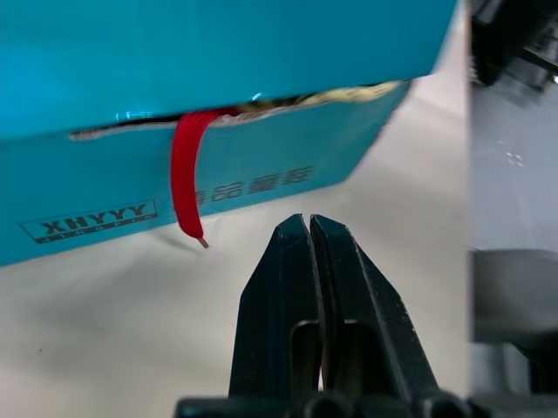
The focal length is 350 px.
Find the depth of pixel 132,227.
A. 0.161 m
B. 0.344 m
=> A
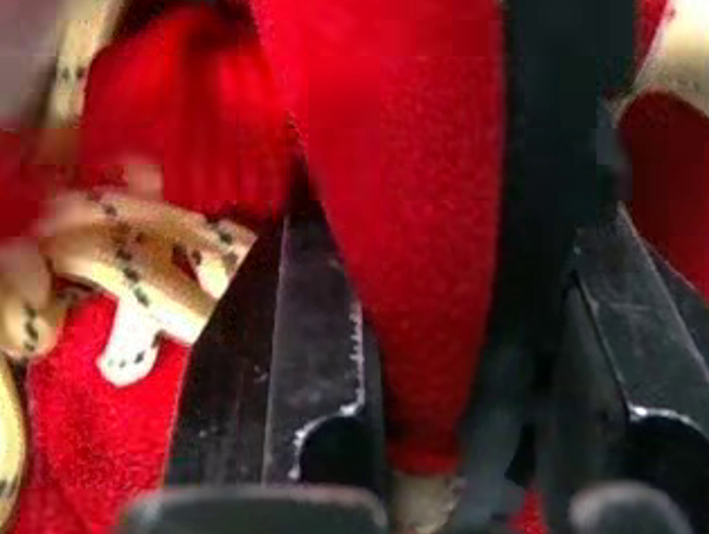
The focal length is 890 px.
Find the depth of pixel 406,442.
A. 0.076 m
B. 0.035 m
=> A
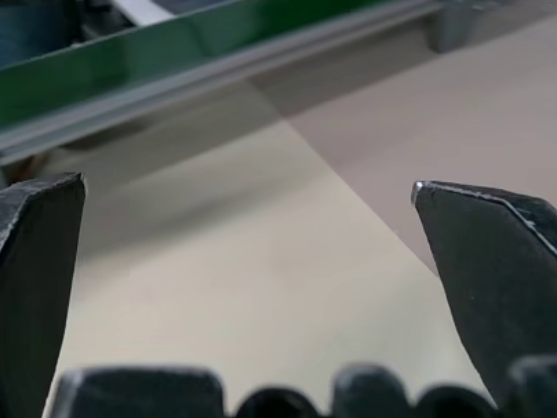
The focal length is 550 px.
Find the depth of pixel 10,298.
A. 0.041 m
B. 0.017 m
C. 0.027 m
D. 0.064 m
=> D
